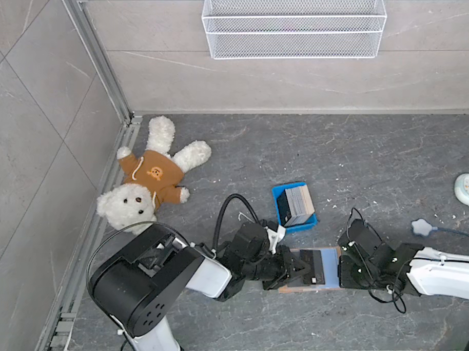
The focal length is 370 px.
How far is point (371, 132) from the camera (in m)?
1.181
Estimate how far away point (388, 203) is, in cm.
102.1
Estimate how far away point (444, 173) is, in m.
1.082
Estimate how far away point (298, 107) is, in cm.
125.5
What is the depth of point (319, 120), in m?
1.223
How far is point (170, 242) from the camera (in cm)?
55.3
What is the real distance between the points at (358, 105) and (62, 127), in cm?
86.8
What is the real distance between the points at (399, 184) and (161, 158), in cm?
66.5
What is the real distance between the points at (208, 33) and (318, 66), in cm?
36.7
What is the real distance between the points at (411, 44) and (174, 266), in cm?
88.6
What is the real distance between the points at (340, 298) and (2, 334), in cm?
70.7
